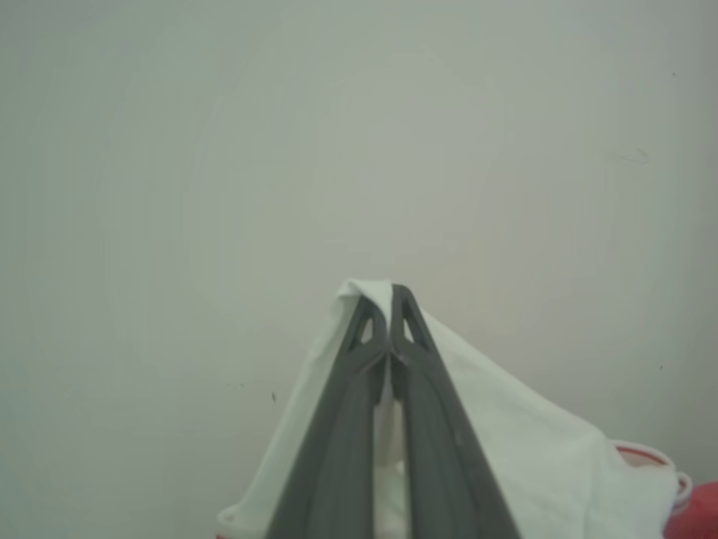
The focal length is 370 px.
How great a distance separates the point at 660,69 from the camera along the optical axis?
17.83 inches

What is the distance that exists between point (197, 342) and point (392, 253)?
0.633ft

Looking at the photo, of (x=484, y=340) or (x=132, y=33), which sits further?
(x=484, y=340)

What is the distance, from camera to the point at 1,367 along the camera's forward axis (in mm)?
260

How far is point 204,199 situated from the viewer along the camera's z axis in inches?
11.57

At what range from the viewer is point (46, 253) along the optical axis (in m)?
0.263

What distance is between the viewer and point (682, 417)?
1.893 feet

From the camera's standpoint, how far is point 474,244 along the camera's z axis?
15.46 inches

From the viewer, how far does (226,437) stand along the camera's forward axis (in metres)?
0.321

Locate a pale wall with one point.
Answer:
(117, 188)

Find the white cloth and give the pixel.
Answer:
(529, 450)

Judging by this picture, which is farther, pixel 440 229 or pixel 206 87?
pixel 440 229

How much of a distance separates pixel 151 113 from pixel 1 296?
0.171 m

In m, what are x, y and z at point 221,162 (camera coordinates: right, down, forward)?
(-0.109, -0.085, 0.294)

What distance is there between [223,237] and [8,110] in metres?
0.176

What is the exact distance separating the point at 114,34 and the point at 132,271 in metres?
0.178

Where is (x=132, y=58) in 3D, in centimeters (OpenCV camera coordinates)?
(-16.6, -15.5, 27.0)

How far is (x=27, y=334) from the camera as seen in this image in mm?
264

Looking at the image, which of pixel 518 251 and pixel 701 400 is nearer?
pixel 518 251
